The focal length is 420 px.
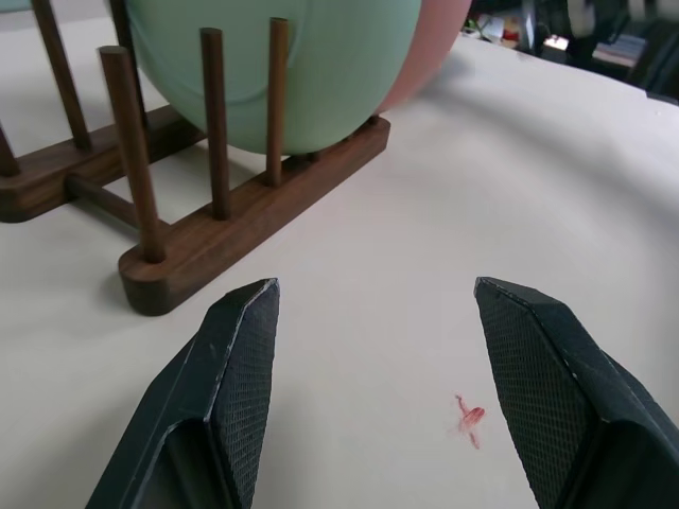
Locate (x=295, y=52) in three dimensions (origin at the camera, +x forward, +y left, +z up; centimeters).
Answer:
(17.7, 1.9, 8.7)

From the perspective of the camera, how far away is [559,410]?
66 millimetres

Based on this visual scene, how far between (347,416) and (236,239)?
0.294ft

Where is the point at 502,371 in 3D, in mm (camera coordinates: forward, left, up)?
(91, -35, -25)

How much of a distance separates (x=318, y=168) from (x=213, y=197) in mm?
72

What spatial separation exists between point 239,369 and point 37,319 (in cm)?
13.4

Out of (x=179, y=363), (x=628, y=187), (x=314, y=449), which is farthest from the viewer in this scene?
(x=628, y=187)

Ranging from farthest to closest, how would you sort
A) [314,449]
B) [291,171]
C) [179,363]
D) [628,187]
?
[628,187], [291,171], [314,449], [179,363]

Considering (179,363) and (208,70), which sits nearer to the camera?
(179,363)

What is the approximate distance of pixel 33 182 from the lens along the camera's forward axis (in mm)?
192

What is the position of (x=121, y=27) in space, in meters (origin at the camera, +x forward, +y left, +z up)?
(0.204, 0.108, 0.114)

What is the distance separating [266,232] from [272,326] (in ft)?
0.382

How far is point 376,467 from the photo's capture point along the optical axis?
0.434 ft

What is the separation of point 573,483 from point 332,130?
0.602 feet

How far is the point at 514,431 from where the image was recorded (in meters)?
0.085

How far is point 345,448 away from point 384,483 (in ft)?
0.053

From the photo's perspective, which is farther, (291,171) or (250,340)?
(291,171)

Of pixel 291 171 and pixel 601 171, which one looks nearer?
pixel 291 171

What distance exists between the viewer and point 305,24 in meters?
0.170

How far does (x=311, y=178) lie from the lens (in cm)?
22.7

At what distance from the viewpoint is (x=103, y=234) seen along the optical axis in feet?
0.656

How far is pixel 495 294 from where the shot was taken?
0.307ft

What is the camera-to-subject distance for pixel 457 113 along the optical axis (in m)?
0.385
